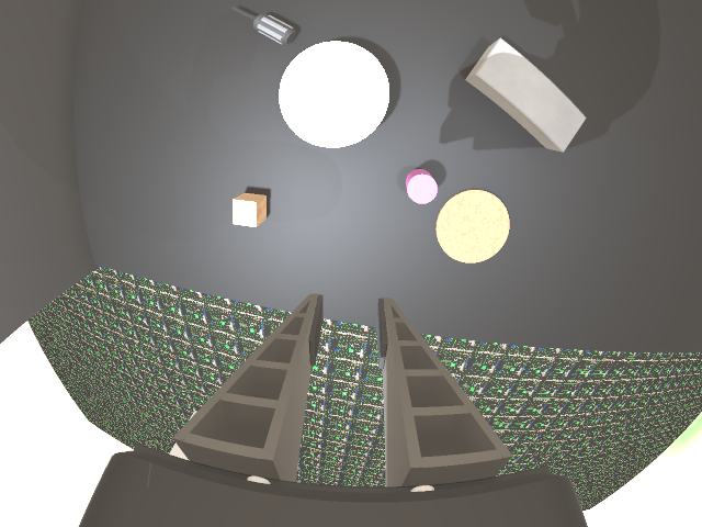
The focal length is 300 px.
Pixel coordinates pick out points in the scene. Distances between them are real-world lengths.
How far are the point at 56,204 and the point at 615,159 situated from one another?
833 millimetres

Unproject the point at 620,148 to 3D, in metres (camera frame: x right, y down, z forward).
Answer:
(0.332, -0.141, 0.248)

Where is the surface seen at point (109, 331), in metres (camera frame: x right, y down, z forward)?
(-1.987, 0.554, 1.880)

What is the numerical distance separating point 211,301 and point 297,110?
1472 mm

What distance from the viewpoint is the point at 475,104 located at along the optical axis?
0.876 feet

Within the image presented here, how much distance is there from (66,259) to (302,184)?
1.533 ft

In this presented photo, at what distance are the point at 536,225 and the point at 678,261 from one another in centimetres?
32.0

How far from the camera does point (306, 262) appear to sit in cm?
37.7

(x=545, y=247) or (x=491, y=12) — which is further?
(x=545, y=247)

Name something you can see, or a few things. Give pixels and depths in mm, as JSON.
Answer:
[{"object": "bowl", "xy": [333, 94], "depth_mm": 281}, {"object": "coaster", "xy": [472, 225], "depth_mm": 322}, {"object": "block", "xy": [249, 210], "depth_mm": 323}, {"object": "cylinder", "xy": [421, 187], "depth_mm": 281}, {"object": "screwdriver", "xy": [271, 27], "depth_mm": 238}]

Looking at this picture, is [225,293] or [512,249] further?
[225,293]

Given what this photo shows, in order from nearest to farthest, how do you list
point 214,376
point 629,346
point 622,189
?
point 622,189
point 629,346
point 214,376

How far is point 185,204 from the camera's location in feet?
1.195

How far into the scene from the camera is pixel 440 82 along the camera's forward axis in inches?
10.36

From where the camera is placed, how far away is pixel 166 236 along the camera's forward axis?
39.2 cm

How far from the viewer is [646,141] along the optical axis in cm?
23.2

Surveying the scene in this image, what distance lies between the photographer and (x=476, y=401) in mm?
1594

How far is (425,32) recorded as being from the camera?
24.0cm
